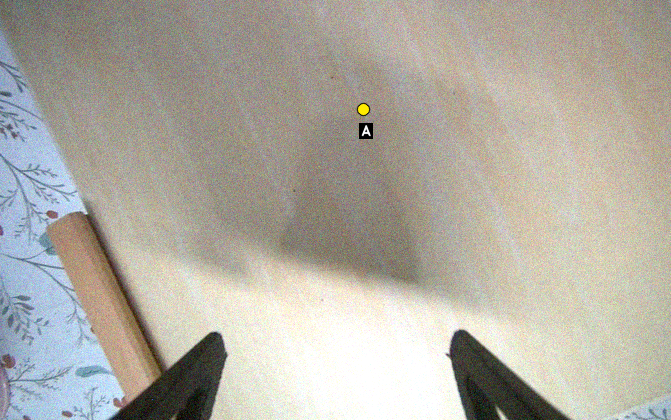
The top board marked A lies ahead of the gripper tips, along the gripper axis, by 6.1 cm.
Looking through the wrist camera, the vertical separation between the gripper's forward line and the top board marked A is 7.7 cm up.
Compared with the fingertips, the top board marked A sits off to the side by 1.4 cm to the right.
